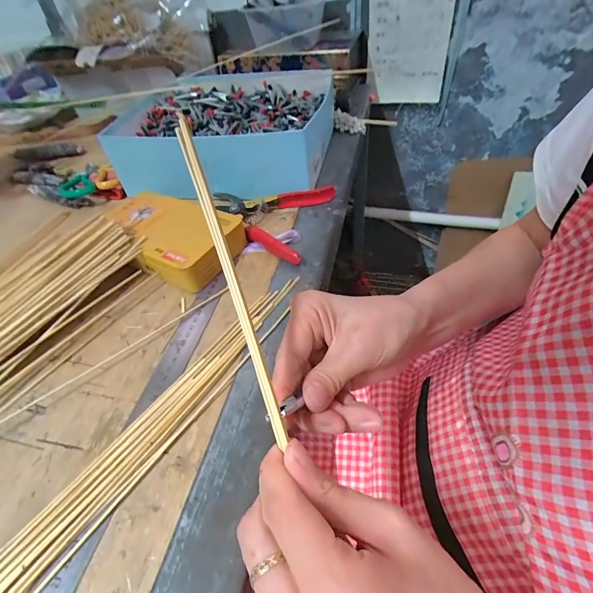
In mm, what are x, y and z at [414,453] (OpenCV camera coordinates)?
(107, 143, 313)

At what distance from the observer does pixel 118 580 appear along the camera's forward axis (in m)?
0.223

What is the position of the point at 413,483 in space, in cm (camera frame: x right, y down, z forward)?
(10.2, 16.3, 30.1)

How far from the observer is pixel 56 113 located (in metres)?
0.776

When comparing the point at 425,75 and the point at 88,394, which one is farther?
the point at 425,75

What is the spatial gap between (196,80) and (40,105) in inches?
15.56

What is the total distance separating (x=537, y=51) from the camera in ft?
2.503

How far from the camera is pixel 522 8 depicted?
721 millimetres

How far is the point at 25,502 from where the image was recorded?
0.258 m

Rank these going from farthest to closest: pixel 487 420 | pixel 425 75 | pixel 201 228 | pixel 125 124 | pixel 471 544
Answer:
pixel 425 75 > pixel 125 124 > pixel 201 228 > pixel 471 544 > pixel 487 420

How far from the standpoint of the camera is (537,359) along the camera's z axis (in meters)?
0.193

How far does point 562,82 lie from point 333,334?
0.957 metres

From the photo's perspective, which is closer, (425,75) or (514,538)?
(514,538)

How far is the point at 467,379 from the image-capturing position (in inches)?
11.98

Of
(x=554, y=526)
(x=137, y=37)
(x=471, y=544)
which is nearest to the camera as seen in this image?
(x=554, y=526)

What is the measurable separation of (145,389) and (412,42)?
92.8 centimetres

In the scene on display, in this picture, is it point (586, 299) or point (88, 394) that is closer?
point (586, 299)

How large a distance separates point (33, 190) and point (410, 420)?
685mm

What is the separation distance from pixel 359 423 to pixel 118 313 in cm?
30.6

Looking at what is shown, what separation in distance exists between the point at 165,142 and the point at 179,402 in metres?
0.348

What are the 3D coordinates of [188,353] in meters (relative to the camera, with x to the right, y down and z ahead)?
(-0.106, 0.056, 0.338)

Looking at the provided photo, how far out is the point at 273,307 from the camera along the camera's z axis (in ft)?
1.192

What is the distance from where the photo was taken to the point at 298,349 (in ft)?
0.679
